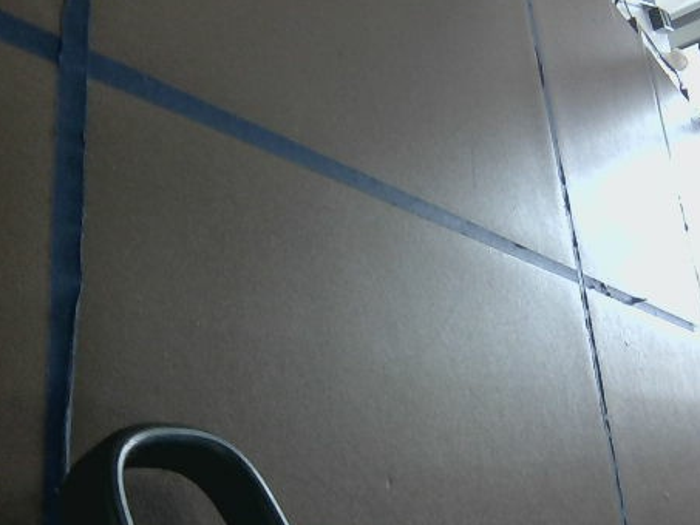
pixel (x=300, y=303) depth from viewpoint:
272 mm
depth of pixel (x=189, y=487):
211 mm
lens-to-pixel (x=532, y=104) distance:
536 mm
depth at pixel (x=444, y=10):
455 mm
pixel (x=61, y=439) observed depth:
184 mm
